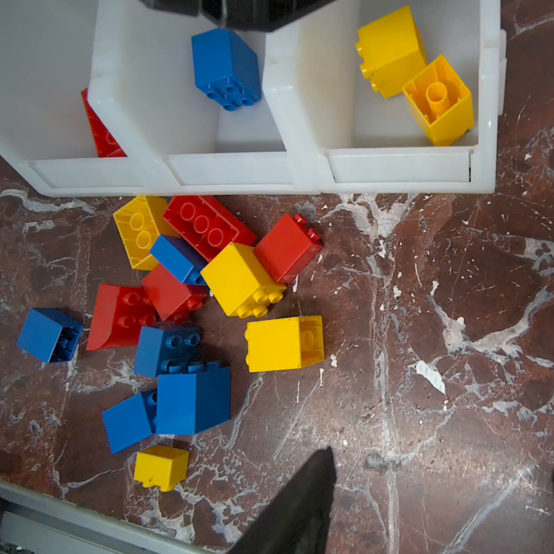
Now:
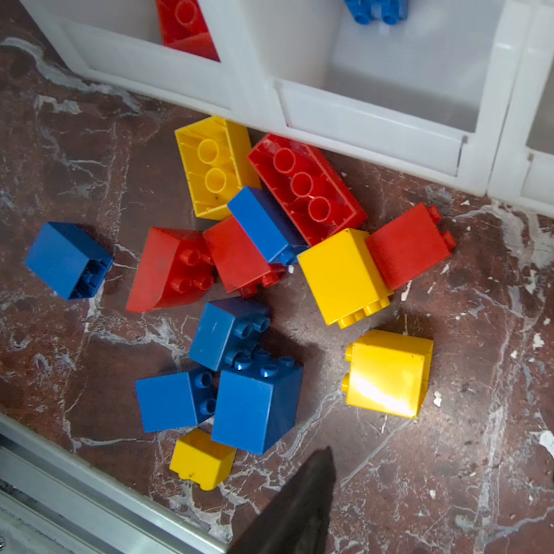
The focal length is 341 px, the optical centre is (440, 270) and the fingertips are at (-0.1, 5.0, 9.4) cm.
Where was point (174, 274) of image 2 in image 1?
[118, 313]
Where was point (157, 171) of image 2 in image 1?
[110, 251]
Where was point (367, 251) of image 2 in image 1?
[253, 256]
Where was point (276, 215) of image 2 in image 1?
[185, 250]
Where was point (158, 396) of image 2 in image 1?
[118, 417]
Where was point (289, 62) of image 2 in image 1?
[175, 143]
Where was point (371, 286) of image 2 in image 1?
[253, 277]
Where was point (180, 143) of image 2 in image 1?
[117, 221]
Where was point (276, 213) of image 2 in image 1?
[185, 248]
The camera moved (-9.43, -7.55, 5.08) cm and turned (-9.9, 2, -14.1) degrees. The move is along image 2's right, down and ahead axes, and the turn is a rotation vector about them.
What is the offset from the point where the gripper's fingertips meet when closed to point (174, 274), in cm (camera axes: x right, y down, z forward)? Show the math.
Match in image 1: (118, 313)
Lens distortion: small
Corrected for the turn = (118, 313) rotated by (9.9, -2, 14.1) degrees = (97, 170)
Shift in y = 170 − 274 = -104 px
Pixels from centre = 170 − 270 = -100 px
Depth = (focal length × move down − pixels from centre × move ahead) ÷ shift = (341 × (-7.55) − (-100) × 5.08) ÷ (-104) = (-2574.55 − (-508)) ÷ (-104) = -2066.55 ÷ (-104) = 19.9 cm
Right of the camera = (x − centre x) × depth ÷ focal length = (174 − 440) × 19.9 ÷ 341 = -15.5 cm
Down from the camera = (y − centre y) × depth ÷ focal length = (274 − 270) × 19.9 ÷ 341 = 0.2 cm
Offset = (right, down, depth) − fingertips = (-15.5, 0.2, 19.9) − (-0.1, 5.0, 9.4) = (-15.4, -4.8, 10.5) cm
If I closed now, would that point be between the fingertips? no
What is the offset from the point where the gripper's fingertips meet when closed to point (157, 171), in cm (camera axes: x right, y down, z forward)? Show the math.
Match in image 1: (110, 251)
Lens distortion: small, but non-square pixels can throw off triangulation
Estimated depth ≈ 22.2 cm
Right of the camera ≈ -18.4 cm
Down from the camera ≈ -6.1 cm
Offset = (right, down, depth) − fingertips = (-18.4, -6.1, 22.2) − (-0.1, 5.0, 9.4) = (-18.3, -11.1, 12.8) cm
If I closed now, would that point be between the fingertips? no
